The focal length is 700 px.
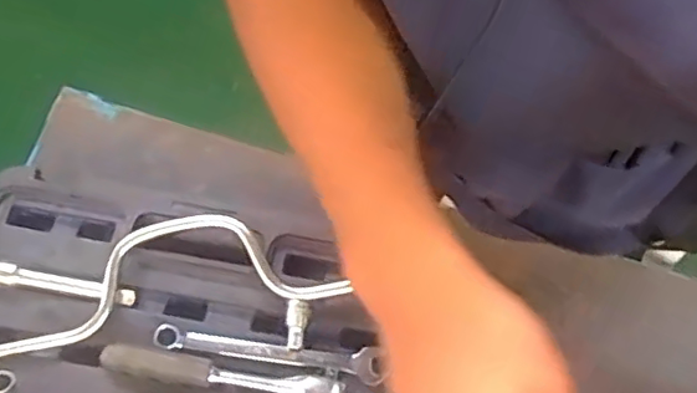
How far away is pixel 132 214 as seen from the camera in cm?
60.6

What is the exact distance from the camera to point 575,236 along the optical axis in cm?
52.0

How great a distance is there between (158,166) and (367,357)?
25.8cm

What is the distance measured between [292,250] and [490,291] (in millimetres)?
313

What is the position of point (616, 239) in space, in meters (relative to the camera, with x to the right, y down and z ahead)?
(0.203, 0.032, 0.524)

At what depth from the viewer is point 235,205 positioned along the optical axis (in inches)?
23.77

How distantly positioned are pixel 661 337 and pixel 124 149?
50.9cm

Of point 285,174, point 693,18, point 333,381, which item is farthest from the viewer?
point 285,174

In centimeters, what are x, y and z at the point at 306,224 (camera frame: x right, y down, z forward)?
(-3.6, 2.4, 59.2)

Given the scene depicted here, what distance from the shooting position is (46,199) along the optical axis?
2.005ft

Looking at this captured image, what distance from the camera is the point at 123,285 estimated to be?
58.9 cm

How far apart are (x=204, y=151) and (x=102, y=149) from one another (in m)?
0.093

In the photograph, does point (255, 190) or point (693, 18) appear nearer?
point (693, 18)

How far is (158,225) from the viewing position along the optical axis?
588mm

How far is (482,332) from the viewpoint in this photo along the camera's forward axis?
29.4 centimetres

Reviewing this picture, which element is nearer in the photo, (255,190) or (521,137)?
(521,137)

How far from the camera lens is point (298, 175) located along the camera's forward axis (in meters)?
0.617

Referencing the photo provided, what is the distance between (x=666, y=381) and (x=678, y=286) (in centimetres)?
8.3

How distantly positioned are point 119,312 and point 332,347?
0.180 m

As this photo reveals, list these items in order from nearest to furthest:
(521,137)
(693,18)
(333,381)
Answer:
(693,18) < (521,137) < (333,381)

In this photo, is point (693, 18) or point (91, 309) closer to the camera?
point (693, 18)

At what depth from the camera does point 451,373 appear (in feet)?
0.939

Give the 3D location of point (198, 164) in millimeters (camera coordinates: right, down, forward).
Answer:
(-137, -29, 641)
